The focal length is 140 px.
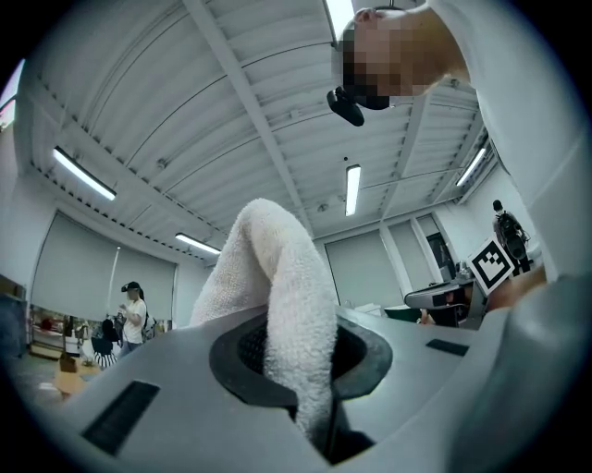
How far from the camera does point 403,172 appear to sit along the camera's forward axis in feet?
7.106

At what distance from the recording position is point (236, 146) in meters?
1.526

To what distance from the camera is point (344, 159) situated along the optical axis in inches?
79.75

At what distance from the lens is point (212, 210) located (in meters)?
2.492

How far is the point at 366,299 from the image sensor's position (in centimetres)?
336.9

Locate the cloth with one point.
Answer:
[276, 278]

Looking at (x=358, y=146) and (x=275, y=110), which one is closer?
(x=275, y=110)

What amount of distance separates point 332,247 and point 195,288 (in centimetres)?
488.7

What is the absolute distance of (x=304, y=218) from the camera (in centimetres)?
301.5

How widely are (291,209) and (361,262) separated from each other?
2.500 metres

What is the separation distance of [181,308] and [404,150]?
691.4 centimetres

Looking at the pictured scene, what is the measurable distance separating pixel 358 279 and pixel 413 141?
341.2cm

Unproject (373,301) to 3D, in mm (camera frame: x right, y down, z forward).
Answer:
(2034, 1836, 3319)

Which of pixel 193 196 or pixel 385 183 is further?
pixel 385 183

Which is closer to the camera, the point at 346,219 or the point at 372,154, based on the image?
the point at 372,154

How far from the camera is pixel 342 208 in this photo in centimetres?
333.5

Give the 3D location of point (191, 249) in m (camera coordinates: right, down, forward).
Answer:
(-3.448, 0.499, 3.824)

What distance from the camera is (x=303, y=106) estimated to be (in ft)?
4.095
